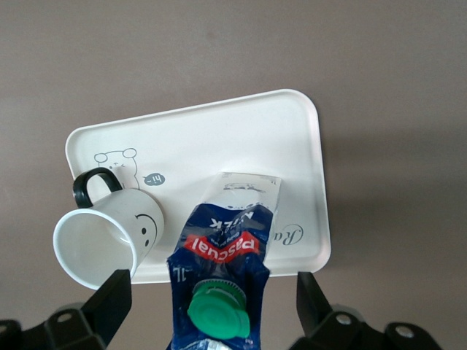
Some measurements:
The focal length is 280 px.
From the tray at (168, 154), which vertical direction in the image leads to the white smiley cup? Say up or down. down
Tell me: which way should the gripper move sideways to line up with the white smiley cup, left or right? left
Answer left or right: which side of the tray at (168, 154) is the hand on in the photo? right
